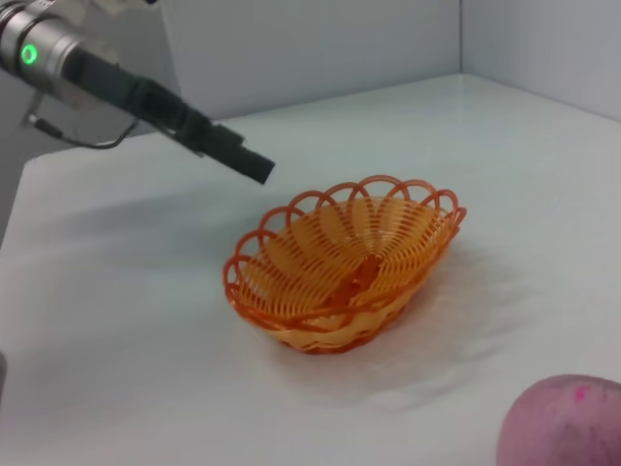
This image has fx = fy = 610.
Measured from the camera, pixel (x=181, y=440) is 29.2 cm away.
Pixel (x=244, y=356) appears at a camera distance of 34.4 cm.
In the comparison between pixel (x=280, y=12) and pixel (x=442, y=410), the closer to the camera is pixel (x=442, y=410).
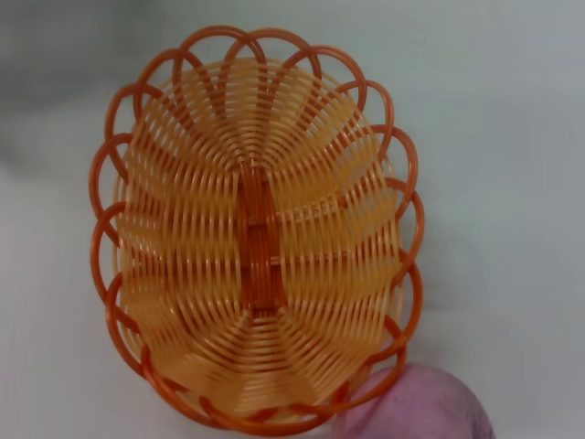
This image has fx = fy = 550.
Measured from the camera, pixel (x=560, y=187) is 28.6 cm away.
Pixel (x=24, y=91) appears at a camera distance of 27.5 cm.
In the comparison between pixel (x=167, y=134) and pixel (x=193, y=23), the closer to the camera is pixel (x=167, y=134).
